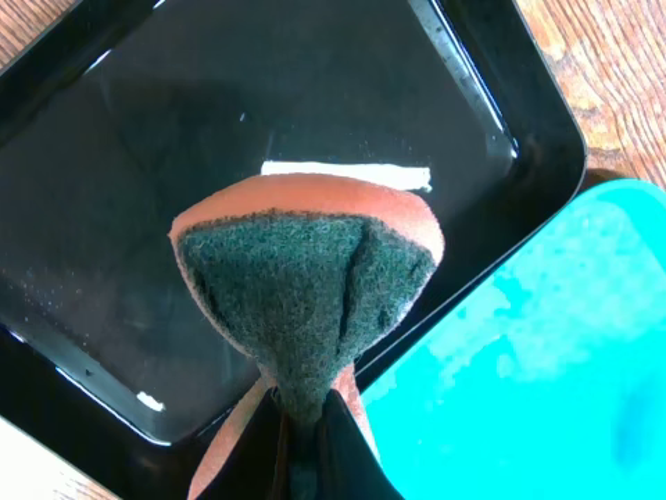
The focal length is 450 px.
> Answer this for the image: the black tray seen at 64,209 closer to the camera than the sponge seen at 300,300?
no
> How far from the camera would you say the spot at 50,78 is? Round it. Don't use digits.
seventeen centimetres
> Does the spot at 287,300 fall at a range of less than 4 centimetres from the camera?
no
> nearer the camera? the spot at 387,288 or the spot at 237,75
the spot at 387,288
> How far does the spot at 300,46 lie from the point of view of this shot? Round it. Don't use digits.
twenty centimetres
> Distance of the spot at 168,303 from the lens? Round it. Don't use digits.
twenty-two centimetres
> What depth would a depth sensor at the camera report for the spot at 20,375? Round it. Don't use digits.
twenty centimetres
